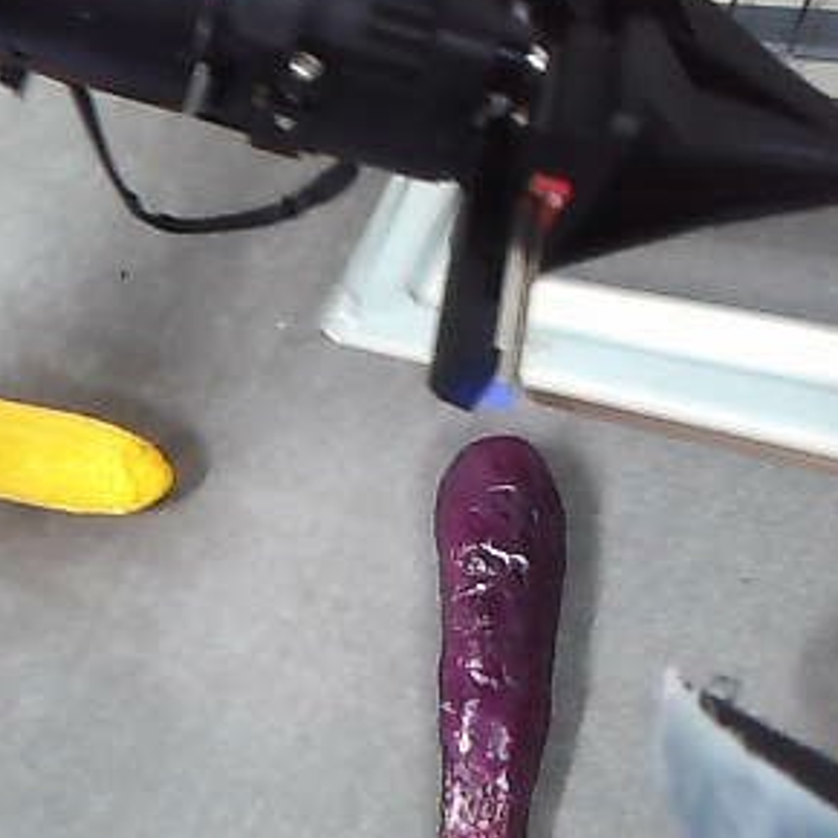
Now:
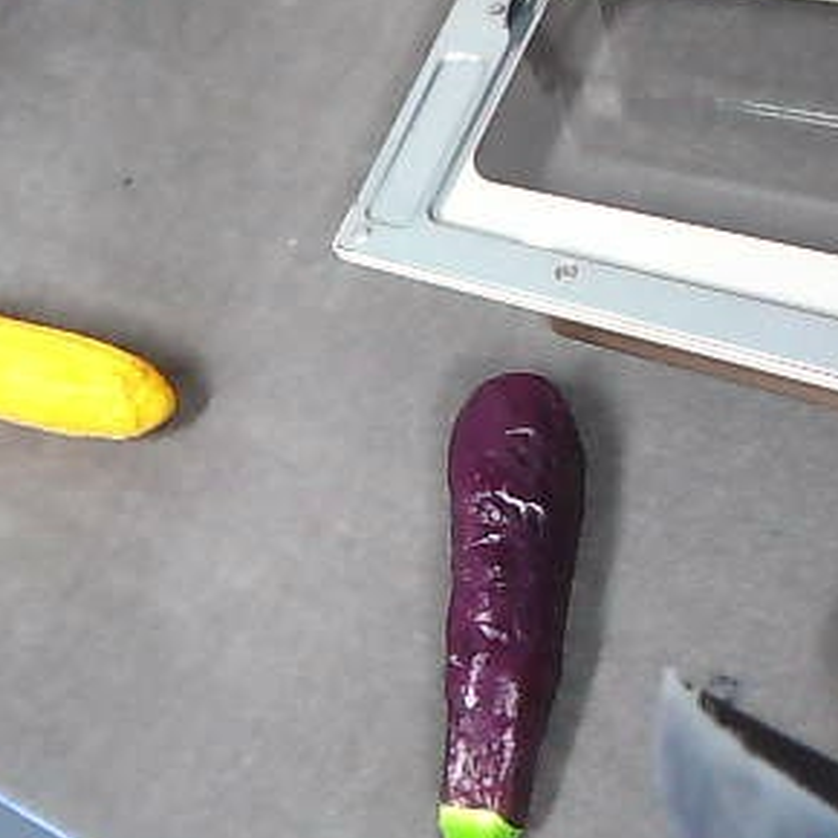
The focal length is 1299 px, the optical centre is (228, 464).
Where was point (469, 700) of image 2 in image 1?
[463, 745]
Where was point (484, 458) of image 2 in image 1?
[468, 513]
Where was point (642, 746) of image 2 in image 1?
[631, 788]
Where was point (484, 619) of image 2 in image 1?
[474, 666]
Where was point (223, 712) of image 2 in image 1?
[224, 773]
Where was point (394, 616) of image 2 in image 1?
[388, 674]
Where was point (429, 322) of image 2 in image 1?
[412, 395]
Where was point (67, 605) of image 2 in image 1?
[70, 676]
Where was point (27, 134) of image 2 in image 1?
[27, 235]
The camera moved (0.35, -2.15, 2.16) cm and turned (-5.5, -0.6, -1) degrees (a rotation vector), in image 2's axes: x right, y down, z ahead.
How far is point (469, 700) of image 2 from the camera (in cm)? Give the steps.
Same point in image 1: (463, 745)
Lens distortion: small
With the camera's turn undone = (463, 745) rotated by (5.5, 0.6, 1) degrees = (469, 621)
Shift in y = 621 - 700 = -79 px
Pixels from centre = 621 - 464 = 157 px
Depth = (focal length * move down - pixels from centre * move ahead) / shift = (1299 * (-2.15) - 157 * 2.16) / (-79) = (-2792.85 - 339.12) / (-79) = -3131.97 / (-79) = 39.6 cm
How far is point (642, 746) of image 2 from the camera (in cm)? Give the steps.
Same point in image 1: (631, 788)
Lens distortion: small
With the camera's turn undone = (631, 788) rotated by (5.5, 0.6, 1) degrees = (633, 666)
Shift in y = 666 - 746 = -80 px
Pixels from centre = 666 - 464 = 202 px
Depth = (focal length * move down - pixels from centre * move ahead) / shift = (1299 * (-2.15) - 202 * 2.16) / (-80) = (-2792.85 - 436.32) / (-80) = -3229.17 / (-80) = 40.4 cm
